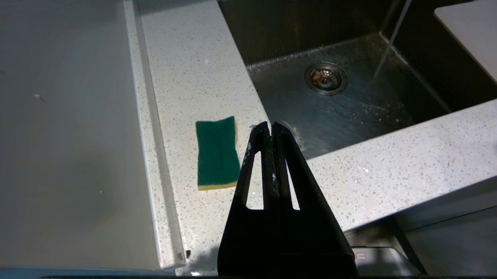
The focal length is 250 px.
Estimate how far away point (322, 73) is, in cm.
71.4
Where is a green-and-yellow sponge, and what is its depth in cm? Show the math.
Location: (217, 153)
Endpoints: (198, 155), (236, 151)
Size in pixels = √((236 − 198)² + (155 − 151)²) = 38 px
True size ≈ 5.3 cm
Depth = focal length × true size ÷ size in pixels = 250 × 5.3 ÷ 38 = 34.9 cm
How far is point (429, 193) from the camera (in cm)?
32.1
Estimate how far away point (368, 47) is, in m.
0.762
